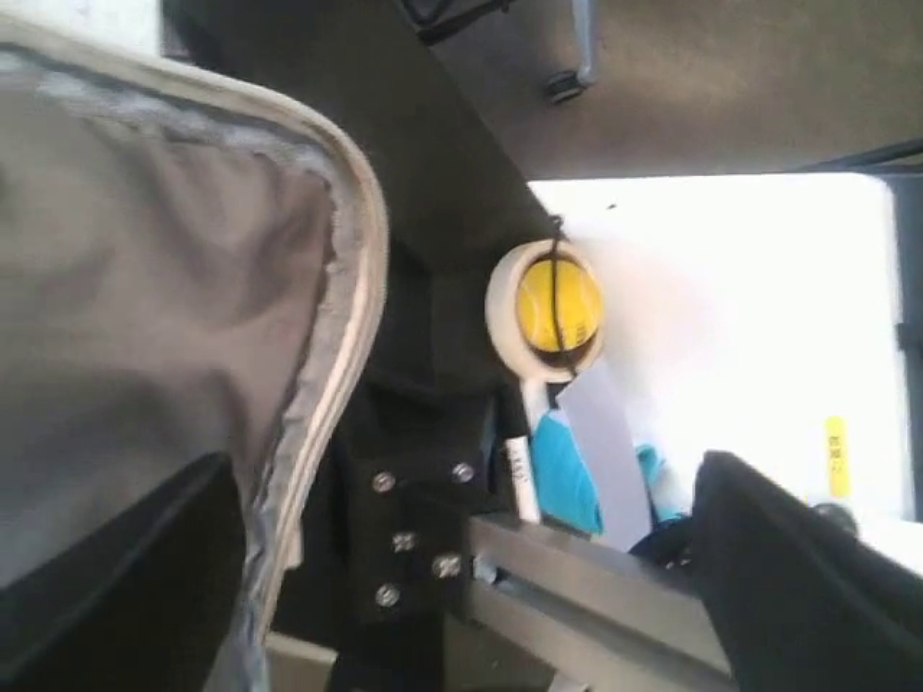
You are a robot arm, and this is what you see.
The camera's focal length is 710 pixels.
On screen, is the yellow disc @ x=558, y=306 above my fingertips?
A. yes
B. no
A
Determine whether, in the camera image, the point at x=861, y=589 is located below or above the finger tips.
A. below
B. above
A
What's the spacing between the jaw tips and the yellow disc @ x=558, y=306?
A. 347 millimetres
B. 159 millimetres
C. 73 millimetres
A
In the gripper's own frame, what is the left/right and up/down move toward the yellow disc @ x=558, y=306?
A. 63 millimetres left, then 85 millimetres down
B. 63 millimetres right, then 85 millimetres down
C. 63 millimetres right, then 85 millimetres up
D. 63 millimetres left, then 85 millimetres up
B
